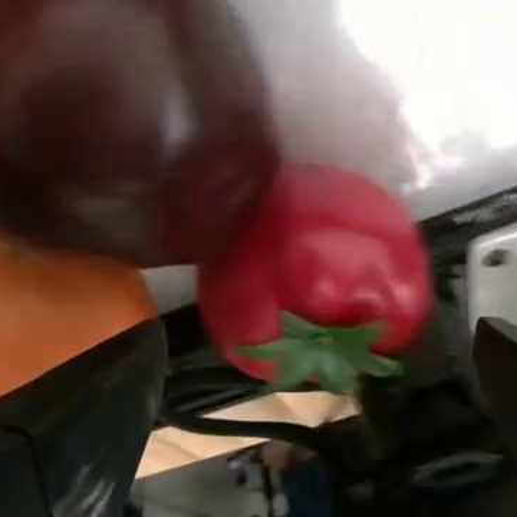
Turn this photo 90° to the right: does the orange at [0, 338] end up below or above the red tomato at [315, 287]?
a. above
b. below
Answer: a
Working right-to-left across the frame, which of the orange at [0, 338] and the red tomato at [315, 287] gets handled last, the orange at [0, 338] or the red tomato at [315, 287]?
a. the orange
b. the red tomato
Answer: a
